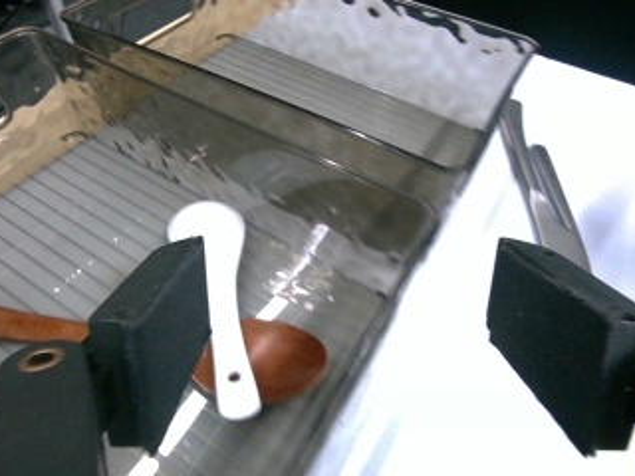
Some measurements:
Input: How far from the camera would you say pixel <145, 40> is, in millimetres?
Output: 320
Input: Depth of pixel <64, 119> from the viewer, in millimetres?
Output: 286
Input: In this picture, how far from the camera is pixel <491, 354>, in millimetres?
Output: 223
